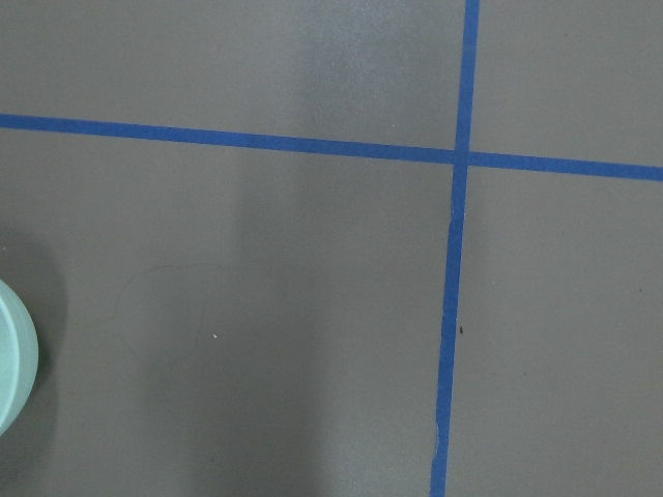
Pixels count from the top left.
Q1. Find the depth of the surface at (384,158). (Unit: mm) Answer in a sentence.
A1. Measured from the camera, the surface at (384,158) is 337 mm away.

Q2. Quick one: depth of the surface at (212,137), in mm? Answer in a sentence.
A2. The surface at (212,137) appears at a camera distance of 339 mm.

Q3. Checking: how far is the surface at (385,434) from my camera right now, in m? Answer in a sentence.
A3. The estimated depth of the surface at (385,434) from the camera is 0.324 m.

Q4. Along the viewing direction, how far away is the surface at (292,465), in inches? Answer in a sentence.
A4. In this image, the depth of the surface at (292,465) is roughly 12.7 in.

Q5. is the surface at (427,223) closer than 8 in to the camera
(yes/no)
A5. no

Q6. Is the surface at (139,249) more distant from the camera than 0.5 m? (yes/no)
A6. no

